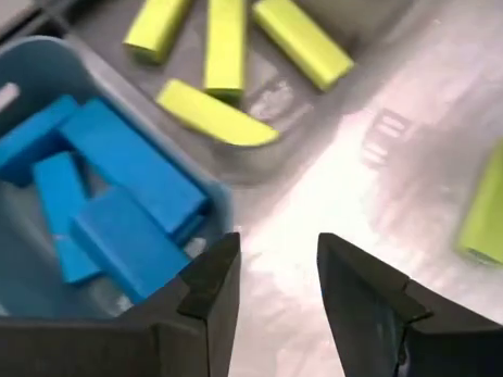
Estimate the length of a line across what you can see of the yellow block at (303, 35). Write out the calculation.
Actual size ~ 2.8 cm
Opposite edges: (286, 52), (315, 24)
Size in the image = sqrt((315 - 286)**2 + (52 - 24)**2) = 40 px
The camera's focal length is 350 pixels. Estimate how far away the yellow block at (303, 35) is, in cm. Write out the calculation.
Distance from the camera = focal length * actual size / size in the image = 350 * 2.8 / 40 = 24.5 cm
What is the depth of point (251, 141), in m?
0.206
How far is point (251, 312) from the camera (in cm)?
20.2
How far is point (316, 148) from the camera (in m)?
0.229
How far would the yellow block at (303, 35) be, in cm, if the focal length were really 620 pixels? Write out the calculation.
Distance from the camera = focal length * actual size / size in the image = 620 * 2.8 / 40 = 43.4 cm
